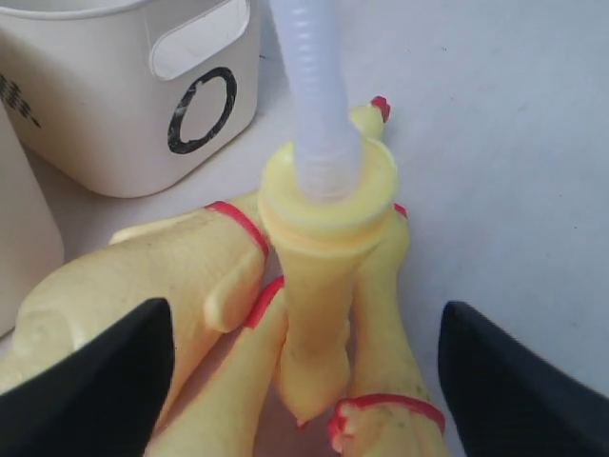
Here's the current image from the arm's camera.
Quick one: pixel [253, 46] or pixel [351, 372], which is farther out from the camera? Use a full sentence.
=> Given pixel [351, 372] and pixel [253, 46], the farther one from the lens is pixel [253, 46].
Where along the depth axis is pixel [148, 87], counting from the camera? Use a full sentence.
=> Pixel [148, 87] lies at roughly 25.7 cm from the camera.
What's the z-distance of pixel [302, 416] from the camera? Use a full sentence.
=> Pixel [302, 416] is at a depth of 20.7 cm.
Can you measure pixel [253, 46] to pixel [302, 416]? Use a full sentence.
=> Pixel [253, 46] and pixel [302, 416] sit about 23.9 cm from each other.
